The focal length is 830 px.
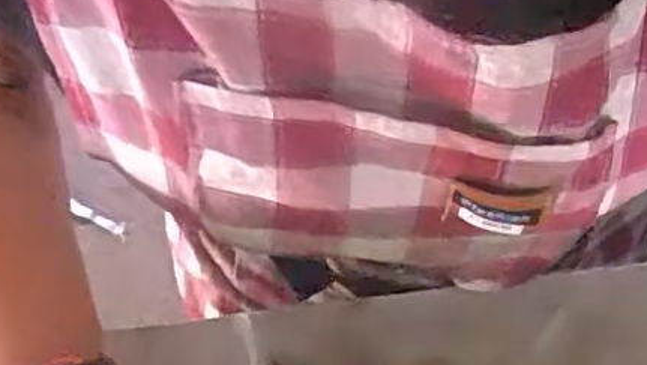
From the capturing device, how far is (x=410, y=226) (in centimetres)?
34.4

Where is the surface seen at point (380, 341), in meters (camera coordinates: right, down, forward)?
(0.031, 0.084, 0.438)

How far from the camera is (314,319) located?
0.45 metres

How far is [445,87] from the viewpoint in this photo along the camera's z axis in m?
0.28

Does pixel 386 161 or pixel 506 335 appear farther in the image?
pixel 506 335

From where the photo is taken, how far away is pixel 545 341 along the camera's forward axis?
426 mm

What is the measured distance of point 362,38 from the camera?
27.3 cm

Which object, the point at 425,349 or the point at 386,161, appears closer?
the point at 386,161

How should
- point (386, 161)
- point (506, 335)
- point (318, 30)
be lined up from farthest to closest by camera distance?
1. point (506, 335)
2. point (386, 161)
3. point (318, 30)

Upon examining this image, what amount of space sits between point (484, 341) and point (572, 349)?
4.8 cm

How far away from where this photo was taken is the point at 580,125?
27.8 centimetres

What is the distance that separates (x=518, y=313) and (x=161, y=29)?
0.799 feet

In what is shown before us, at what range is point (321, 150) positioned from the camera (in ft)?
0.99

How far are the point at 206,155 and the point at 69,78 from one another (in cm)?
5.3

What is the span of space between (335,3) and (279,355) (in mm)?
240

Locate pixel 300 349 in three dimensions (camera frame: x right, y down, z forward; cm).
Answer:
(-1.1, 8.9, 44.7)

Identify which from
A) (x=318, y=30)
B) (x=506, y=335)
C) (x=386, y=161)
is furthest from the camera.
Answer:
(x=506, y=335)

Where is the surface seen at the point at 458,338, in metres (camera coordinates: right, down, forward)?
(0.072, 0.083, 0.432)

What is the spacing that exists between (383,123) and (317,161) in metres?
0.03

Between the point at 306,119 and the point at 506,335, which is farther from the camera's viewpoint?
the point at 506,335

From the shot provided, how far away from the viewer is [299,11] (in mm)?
268

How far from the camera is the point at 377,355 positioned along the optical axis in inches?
17.20

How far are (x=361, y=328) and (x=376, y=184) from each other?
146 mm
